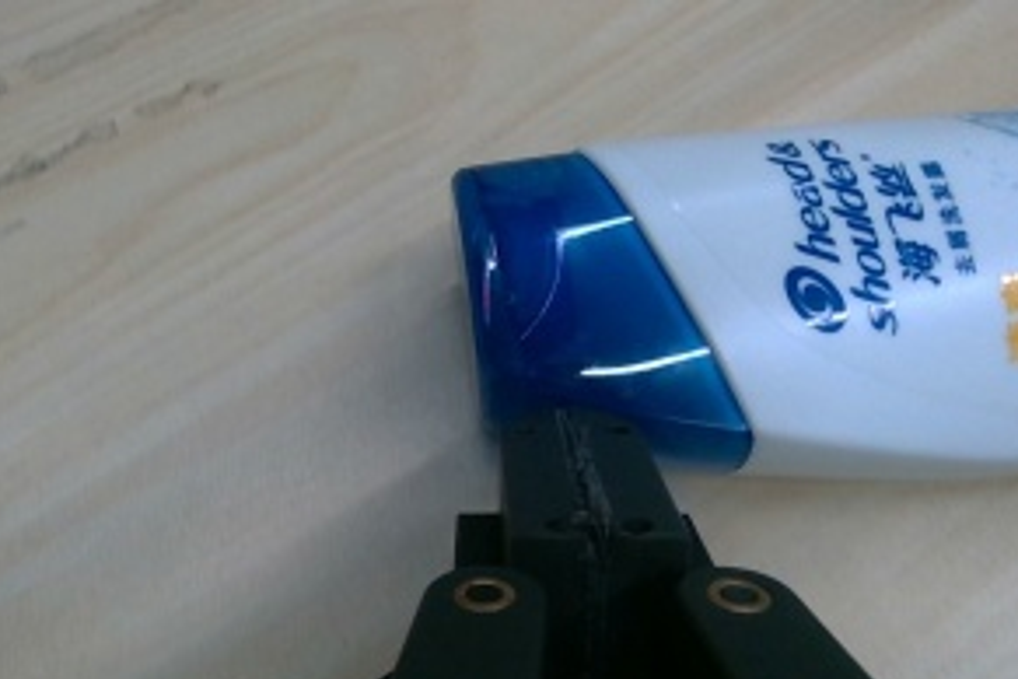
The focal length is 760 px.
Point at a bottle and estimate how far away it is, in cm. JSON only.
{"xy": [914, 299], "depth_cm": 11.1}
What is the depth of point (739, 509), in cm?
13.1
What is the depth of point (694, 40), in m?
0.168
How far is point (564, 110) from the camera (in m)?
0.160
